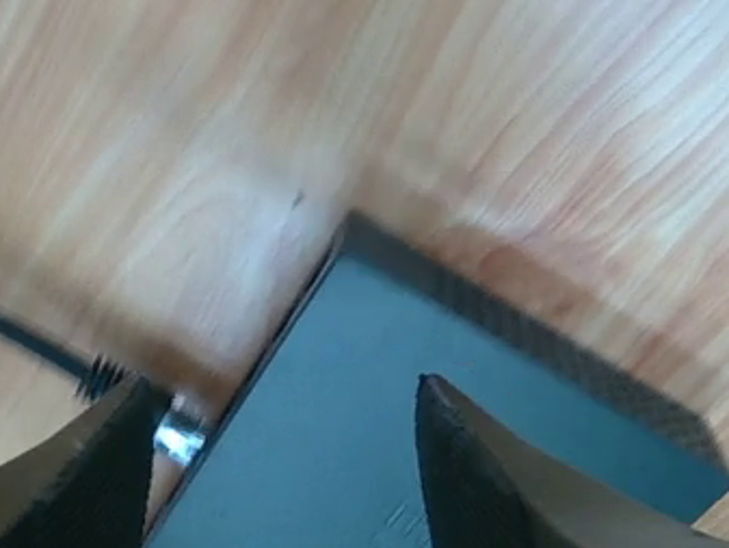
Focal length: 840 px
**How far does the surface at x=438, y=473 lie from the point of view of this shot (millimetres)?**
137 millimetres.

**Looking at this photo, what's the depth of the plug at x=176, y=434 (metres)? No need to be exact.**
0.20 metres.

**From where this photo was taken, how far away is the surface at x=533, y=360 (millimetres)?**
177 millimetres.

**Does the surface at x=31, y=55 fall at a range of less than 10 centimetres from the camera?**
No.

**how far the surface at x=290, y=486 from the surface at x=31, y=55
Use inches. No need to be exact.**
4 inches.

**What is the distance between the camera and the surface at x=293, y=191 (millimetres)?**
191 millimetres.

